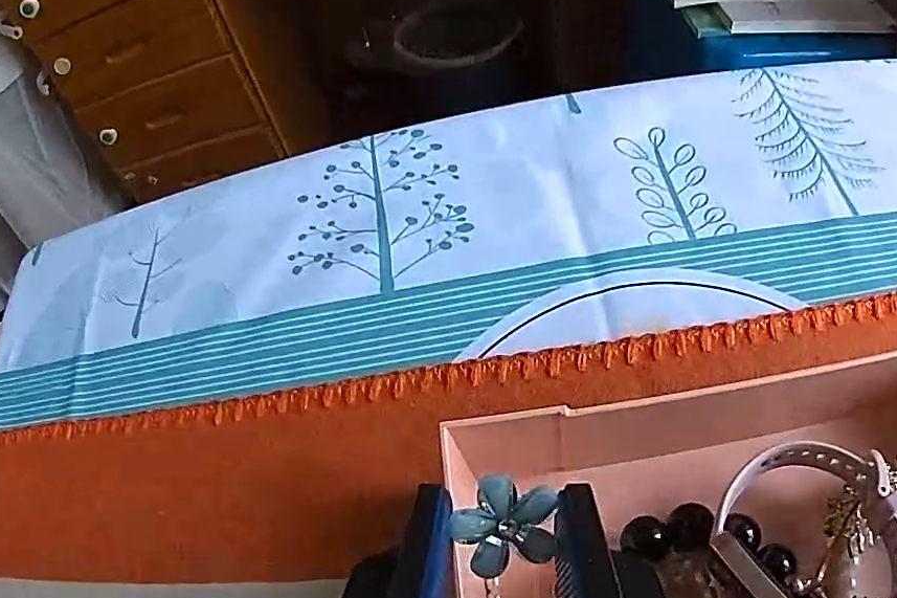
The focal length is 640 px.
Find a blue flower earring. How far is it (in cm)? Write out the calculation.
Pixel: (505, 519)
Edges: (503, 475), (503, 569)
Apparent size = 569 - 475 = 94 px
Real size ≈ 2.0 cm
Depth = focal length * real size / apparent size = 640 * 2.0 / 94 = 13.6 cm
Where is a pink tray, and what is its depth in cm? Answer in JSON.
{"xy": [644, 453], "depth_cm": 20.5}
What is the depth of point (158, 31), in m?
0.810
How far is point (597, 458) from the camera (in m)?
0.202
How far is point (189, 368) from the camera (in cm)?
25.9
